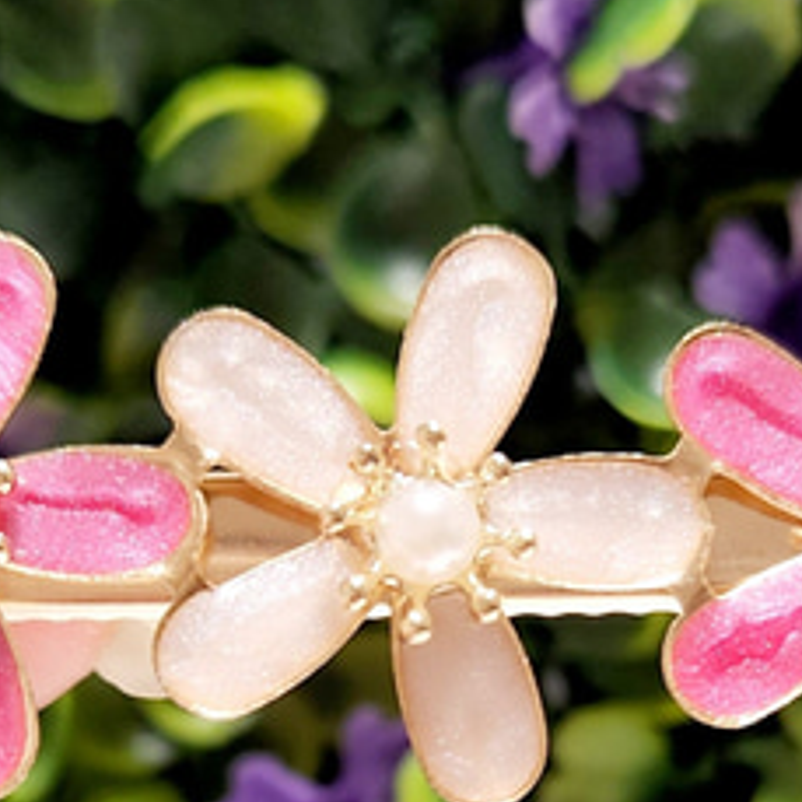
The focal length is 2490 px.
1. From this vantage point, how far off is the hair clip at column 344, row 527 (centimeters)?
The depth is 9.5cm.
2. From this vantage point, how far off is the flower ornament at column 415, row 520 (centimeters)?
The depth is 9.4cm.
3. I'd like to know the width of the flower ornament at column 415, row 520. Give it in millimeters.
21mm wide.
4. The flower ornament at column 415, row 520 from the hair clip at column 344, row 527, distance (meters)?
Estimated: 0.003m.
